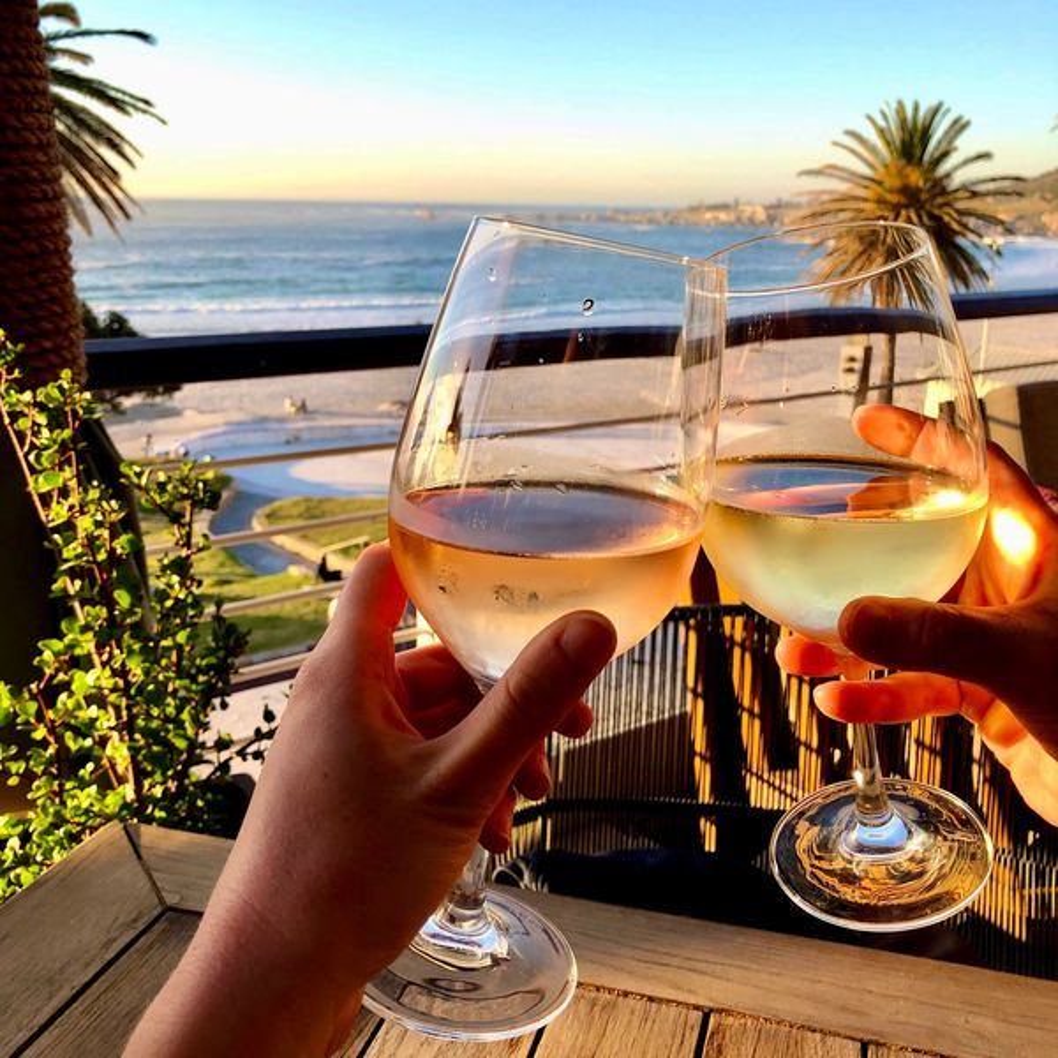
Q: The wine glass base seen at (882,857) is how far from the camera?
A: approx. 0.570 meters
Q: what is distance of the wine glass seen at (542,529) to the camera
A: approx. 0.459 meters
Q: depth of the surface at (1028,545)
A: approx. 0.585 meters
